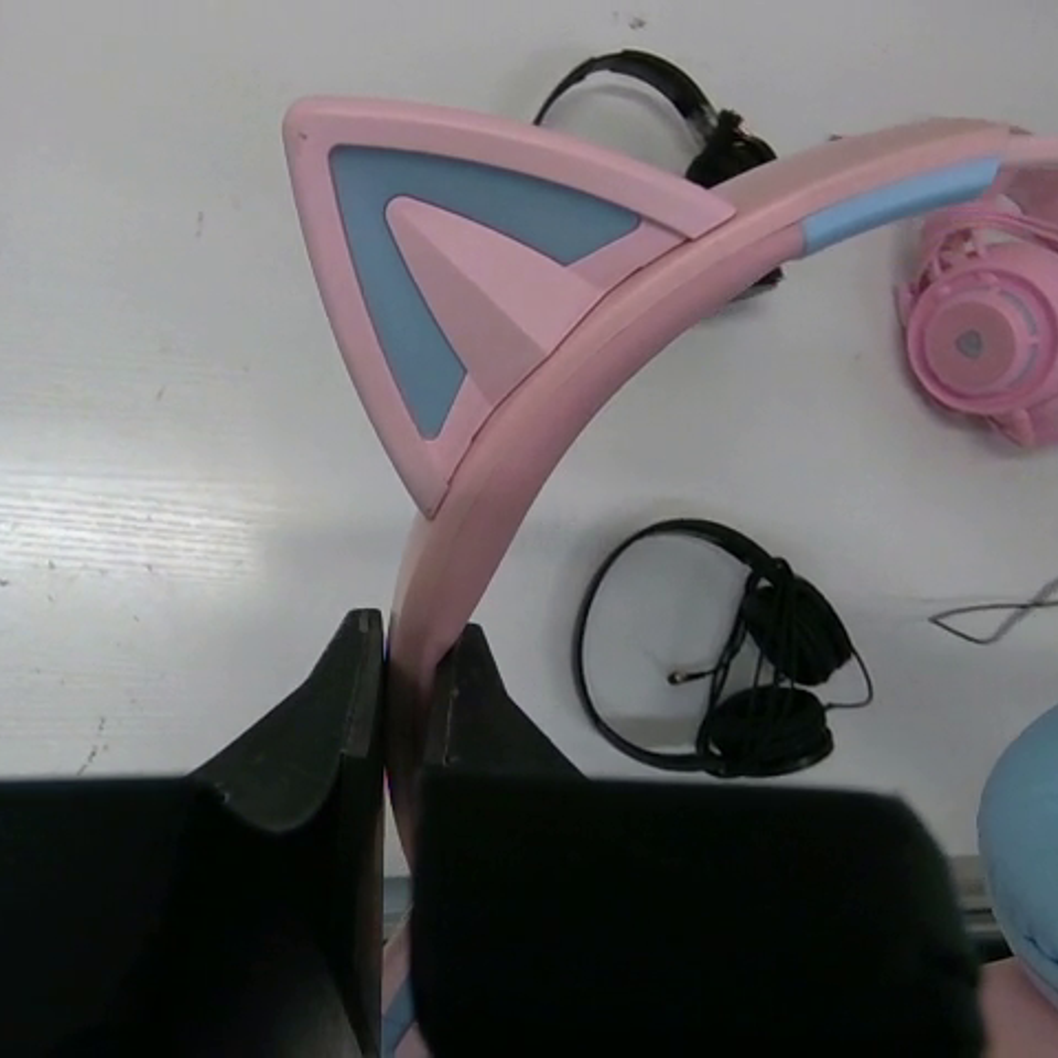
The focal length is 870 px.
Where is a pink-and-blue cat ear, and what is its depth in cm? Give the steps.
Pixel: (466, 236)
Edges: (317, 99), (559, 340)
Size in pixels = sqrt((559 - 317)**2 + (340 - 99)**2) = 342 px
True size ~ 4.1 cm
Distance from the camera = focal length * true size / size in pixels = 870 * 4.1 / 342 = 10.4 cm
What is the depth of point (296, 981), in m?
0.06
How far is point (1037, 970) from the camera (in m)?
0.16
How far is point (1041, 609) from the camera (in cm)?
61.6
